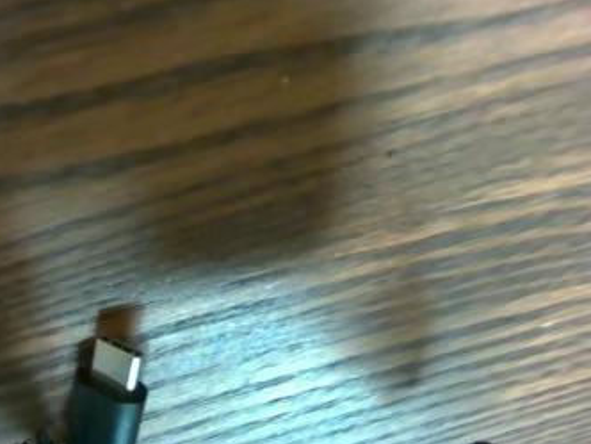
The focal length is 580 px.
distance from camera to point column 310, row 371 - 4 inches
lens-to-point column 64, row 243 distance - 3 inches
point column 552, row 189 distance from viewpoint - 4 inches
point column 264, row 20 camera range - 3 inches
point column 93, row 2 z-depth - 3 inches
